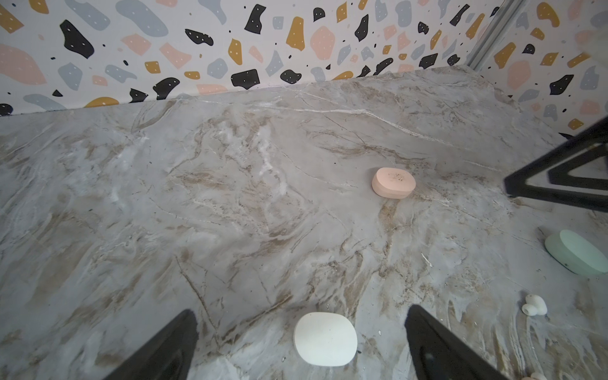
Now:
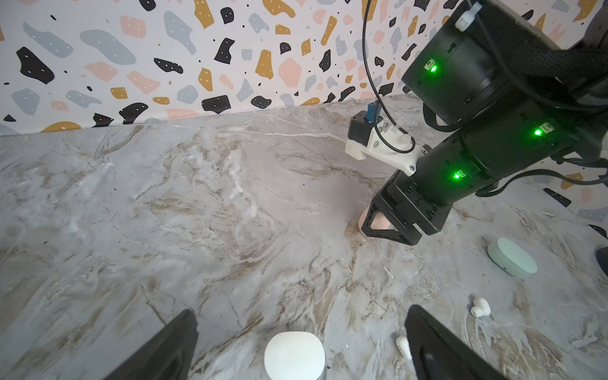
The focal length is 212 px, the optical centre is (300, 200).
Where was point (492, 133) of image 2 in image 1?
moved
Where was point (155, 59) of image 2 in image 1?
[186, 30]
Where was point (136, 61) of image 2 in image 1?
[168, 32]
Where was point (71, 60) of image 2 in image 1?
[108, 33]
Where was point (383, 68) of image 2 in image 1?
[427, 36]
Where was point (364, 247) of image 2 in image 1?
[400, 231]
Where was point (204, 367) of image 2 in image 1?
[234, 338]
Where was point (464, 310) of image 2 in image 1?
[513, 307]
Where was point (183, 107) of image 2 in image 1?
[213, 82]
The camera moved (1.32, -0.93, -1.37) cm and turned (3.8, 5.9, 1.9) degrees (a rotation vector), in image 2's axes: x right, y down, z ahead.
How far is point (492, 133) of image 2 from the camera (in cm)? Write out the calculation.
Same point in image 1: it moved, so can't triangulate
Depth by eye ≈ 16.9 cm
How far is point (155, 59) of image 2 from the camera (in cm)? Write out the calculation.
Same point in image 1: (186, 30)
Lens distortion: small, but non-square pixels can throw off triangulation
Depth by eye ≈ 35.8 cm
